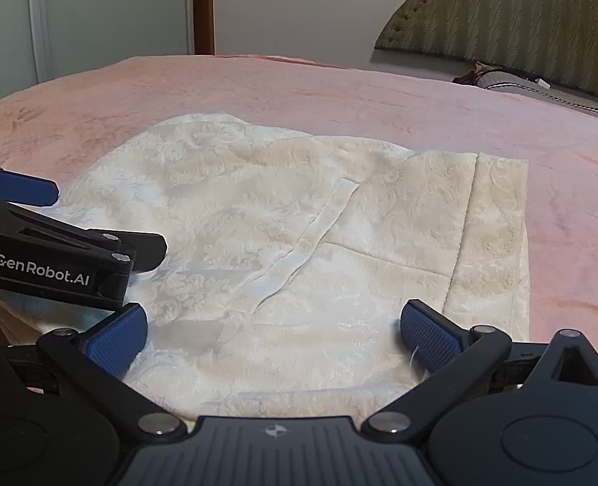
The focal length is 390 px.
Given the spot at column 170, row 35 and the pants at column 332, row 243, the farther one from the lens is the spot at column 170, row 35.
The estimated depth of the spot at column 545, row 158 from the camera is 32.9 centimetres.
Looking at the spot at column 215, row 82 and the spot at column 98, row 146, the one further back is the spot at column 215, row 82.
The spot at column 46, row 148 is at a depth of 32.8 centimetres.
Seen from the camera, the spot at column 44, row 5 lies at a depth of 79.9 centimetres.
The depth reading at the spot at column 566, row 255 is 21.1 centimetres.
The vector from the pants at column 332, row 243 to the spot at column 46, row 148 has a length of 31.8 centimetres.
